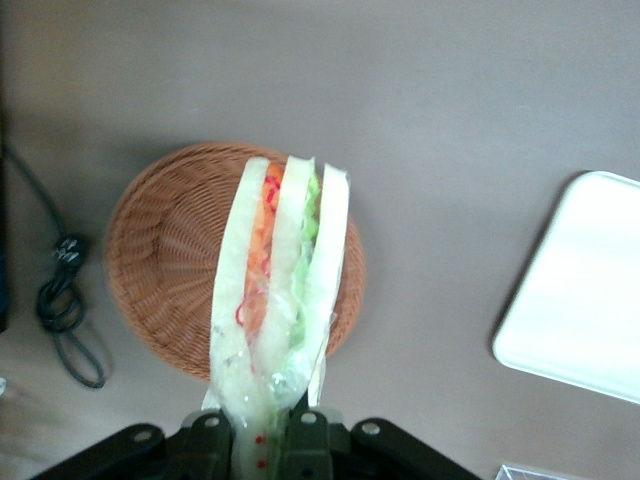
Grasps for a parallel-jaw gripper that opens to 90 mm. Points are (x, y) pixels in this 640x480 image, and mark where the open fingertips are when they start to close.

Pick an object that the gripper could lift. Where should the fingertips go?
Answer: [[44, 273], [86, 328]]

